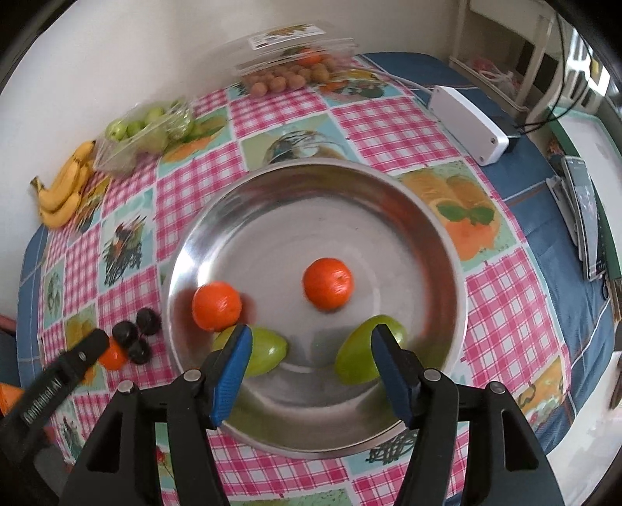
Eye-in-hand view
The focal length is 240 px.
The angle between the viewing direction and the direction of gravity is 23°.
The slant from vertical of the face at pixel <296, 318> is 89°.
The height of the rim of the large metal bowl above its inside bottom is 3.1 cm.
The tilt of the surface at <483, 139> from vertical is 7°.
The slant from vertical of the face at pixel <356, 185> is 30°.
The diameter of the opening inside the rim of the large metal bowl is 21.7 cm.
